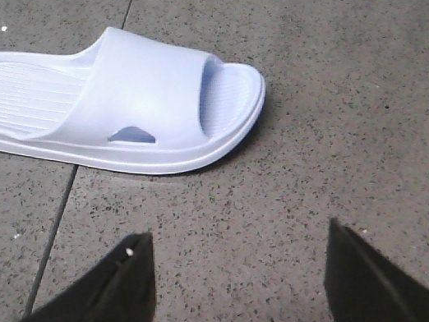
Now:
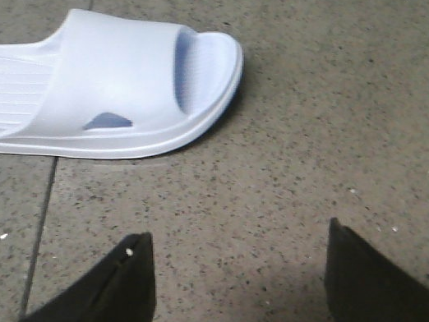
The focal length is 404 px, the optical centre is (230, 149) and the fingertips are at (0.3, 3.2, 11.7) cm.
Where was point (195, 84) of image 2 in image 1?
[218, 110]
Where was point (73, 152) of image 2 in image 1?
[94, 162]
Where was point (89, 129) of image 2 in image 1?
[114, 141]
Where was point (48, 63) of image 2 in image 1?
[80, 76]
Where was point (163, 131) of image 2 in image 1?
[183, 150]
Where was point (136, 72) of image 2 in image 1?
[164, 92]
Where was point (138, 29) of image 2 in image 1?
[169, 52]
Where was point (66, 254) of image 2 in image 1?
[76, 261]
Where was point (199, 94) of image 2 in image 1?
[221, 119]
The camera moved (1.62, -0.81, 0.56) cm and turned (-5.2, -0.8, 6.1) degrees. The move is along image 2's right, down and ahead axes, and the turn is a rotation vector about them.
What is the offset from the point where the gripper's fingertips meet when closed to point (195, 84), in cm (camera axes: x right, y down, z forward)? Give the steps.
In image 1: (218, 110)
Lens distortion: small
Corrected for the turn = (218, 110) rotated by (5.2, 0.8, -6.1) degrees = (217, 74)
Shift in x = 217 - 195 = 22 px
Pixels from centre = 217 - 230 = -13 px
Depth = (focal length · move right - pixels from centre · move ahead) / shift = (404 · 1.62 - (-13) · 0.56) / 22 = (654.48 - (-7.28)) / 22 = 661.76 / 22 = 30.1 cm
Right of the camera = (x - centre x) · depth / focal length = (195 - 230) · 30.1 / 404 = -2.6 cm
Down from the camera = (y - centre y) · depth / focal length = (84 - 149) · 30.1 / 404 = -4.8 cm
Offset = (right, down, depth) - fingertips = (-2.6, -4.8, 30.1) - (0.3, 3.2, 11.7) = (-2.9, -8.0, 18.4) cm
Would the fingertips close on that exact spot? no
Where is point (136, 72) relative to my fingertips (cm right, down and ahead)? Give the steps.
In image 1: (164, 92)
Lens distortion: small
Corrected for the turn = (164, 92) rotated by (5.2, 0.8, -6.1) degrees = (161, 61)
Shift in x = 161 - 136 = 25 px
Pixels from centre = 161 - 230 = -69 px
Depth = (focal length · move right - pixels from centre · move ahead) / shift = (404 · 1.62 - (-69) · 0.56) / 25 = (654.48 - (-38.64)) / 25 = 693.12 / 25 = 27.7 cm
Right of the camera = (x - centre x) · depth / focal length = (136 - 230) · 27.7 / 404 = -6.4 cm
Down from the camera = (y - centre y) · depth / focal length = (72 - 149) · 27.7 / 404 = -5.3 cm
Offset = (right, down, depth) - fingertips = (-6.4, -5.3, 27.7) - (0.3, 3.2, 11.7) = (-6.7, -8.5, 16.0) cm
Would the fingertips close on that exact spot? no
